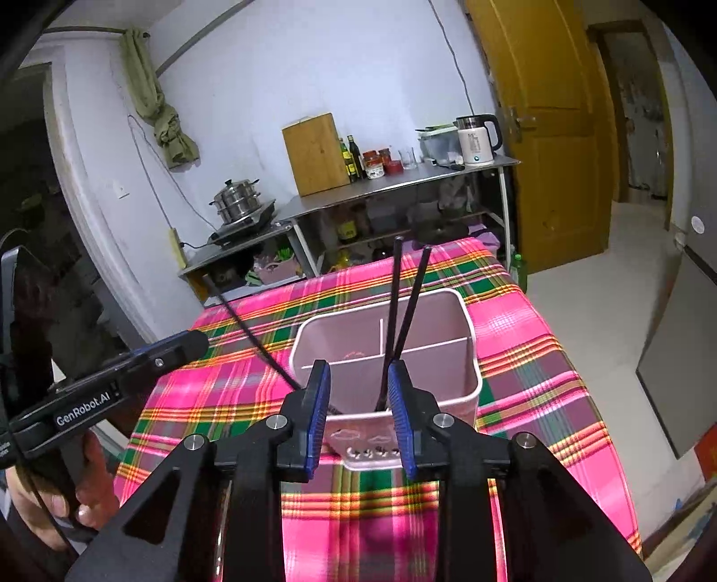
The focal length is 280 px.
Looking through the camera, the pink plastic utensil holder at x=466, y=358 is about 0.21 metres away.
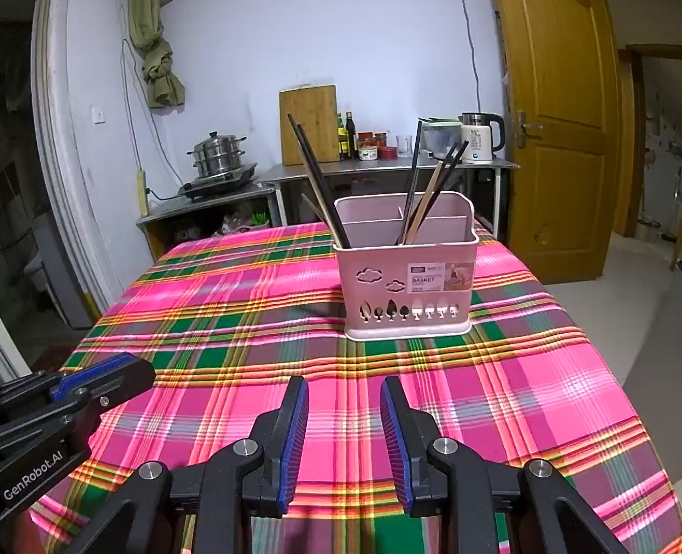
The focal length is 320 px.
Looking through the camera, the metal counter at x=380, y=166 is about 1.35 metres away.
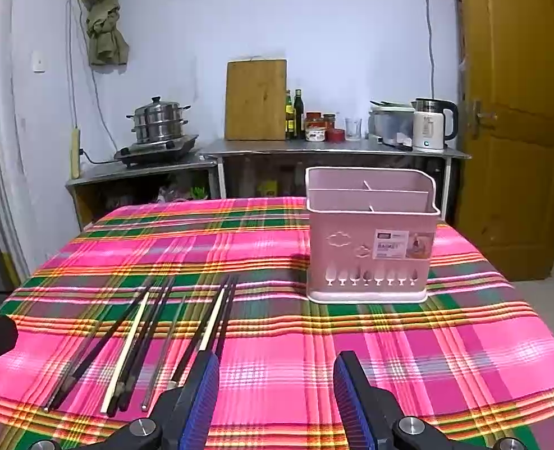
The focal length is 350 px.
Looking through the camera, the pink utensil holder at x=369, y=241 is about 0.37 metres away.
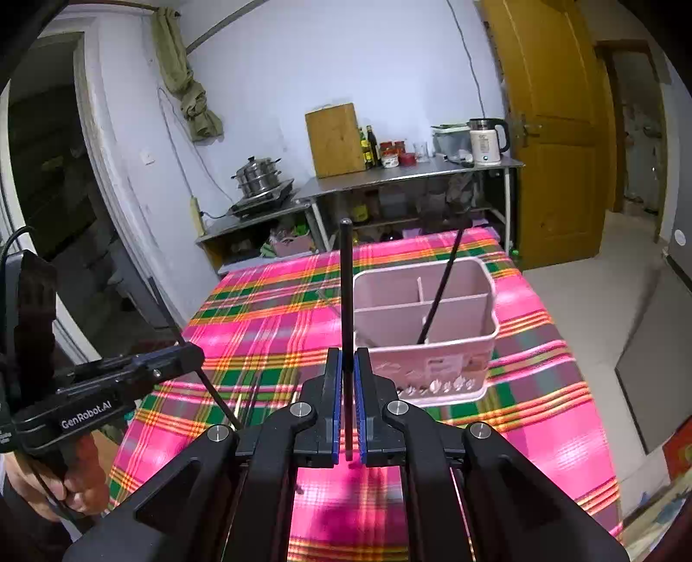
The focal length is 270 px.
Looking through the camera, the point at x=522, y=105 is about 0.89 metres away.
